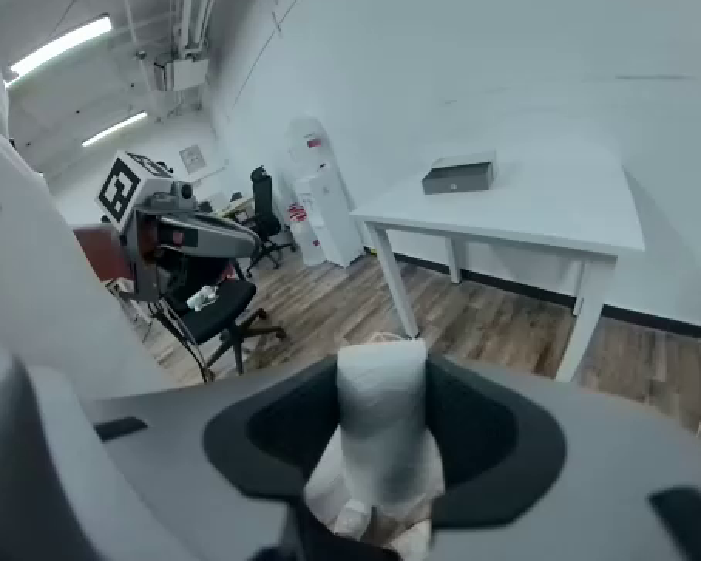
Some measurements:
Is there a small white roll in view?
yes
So which is further, the surface at (264, 70) or the surface at (459, 54)?
the surface at (264, 70)
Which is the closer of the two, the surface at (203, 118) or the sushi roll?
I don't see the sushi roll anywhere in the frame.
Is the surface at (203, 172) at less than 200 centimeters from the camera?
no
